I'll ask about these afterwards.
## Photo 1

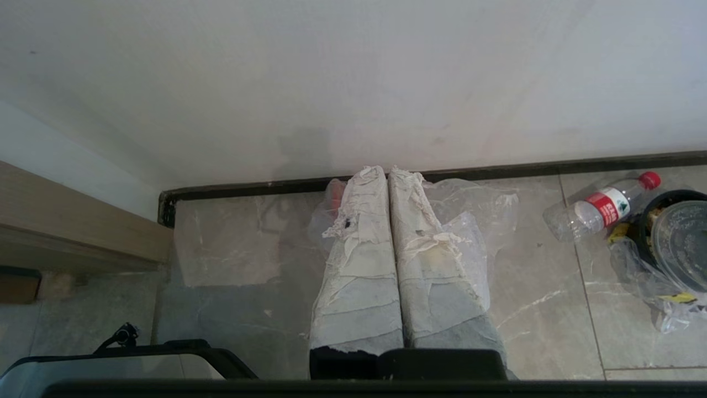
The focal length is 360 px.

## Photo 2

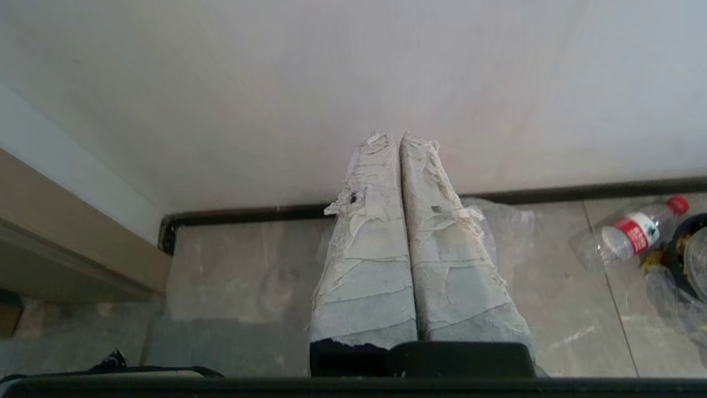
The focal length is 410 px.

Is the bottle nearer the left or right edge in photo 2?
Right

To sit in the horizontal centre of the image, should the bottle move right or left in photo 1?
Left

